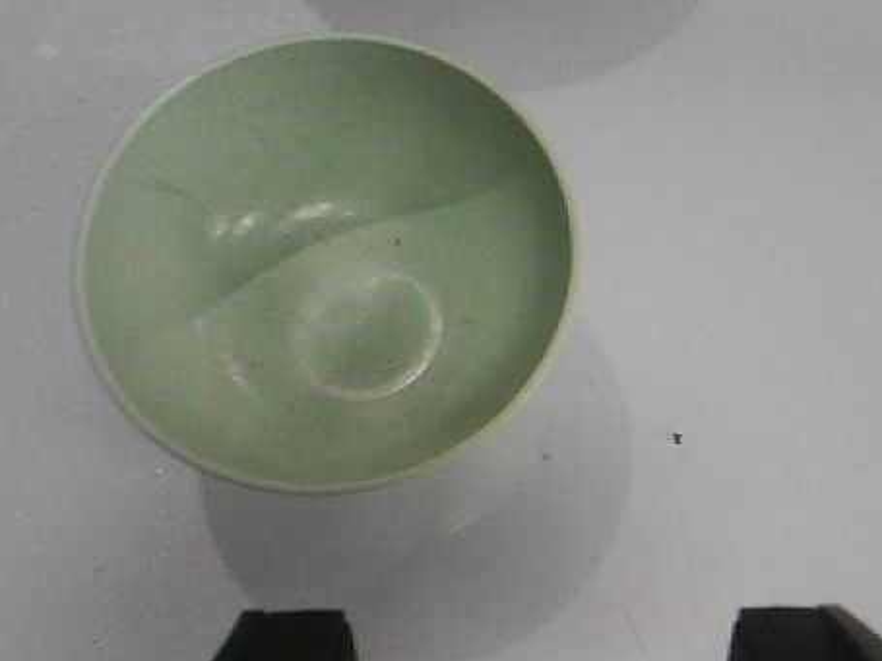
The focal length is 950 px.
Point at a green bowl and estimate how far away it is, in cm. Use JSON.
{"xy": [326, 249], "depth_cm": 32.9}
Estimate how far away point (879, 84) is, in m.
0.357
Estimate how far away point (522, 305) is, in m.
0.295
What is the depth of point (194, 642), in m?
0.289
